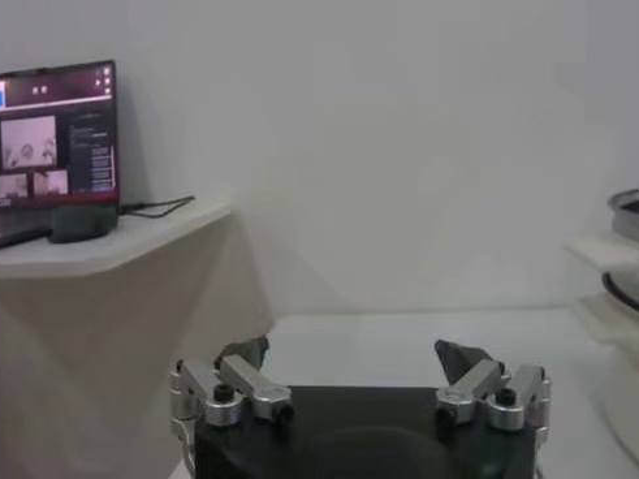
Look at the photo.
Question: The spot at pixel (562, 288) is less than 0.29 meters from camera, true? (Y/N)
Answer: N

Question: Quick one: depth of the spot at pixel (324, 30)? (in meters)
Answer: about 0.664 meters

Question: What's the depth to the spot at pixel (594, 211)? (in meters)
Answer: about 0.636 meters

Question: Compute the depth of the spot at pixel (548, 342) in camera coordinates. (in meters)
Answer: about 0.571 meters

Question: Find the real distance, not the image one, between the spot at pixel (324, 30) and the spot at pixel (436, 212). (in meters)
Answer: about 0.335 meters

Question: What distance is there between the spot at pixel (594, 211) and the spot at pixel (548, 342)? (in meters)
Answer: about 0.223 meters

Question: How far apart, point to point, are the spot at pixel (107, 289) and the spot at pixel (562, 288)? (in meters)
Answer: about 0.821 meters

Question: Distance of the spot at pixel (436, 212) from the lens? (in meters)
Answer: about 0.688 meters

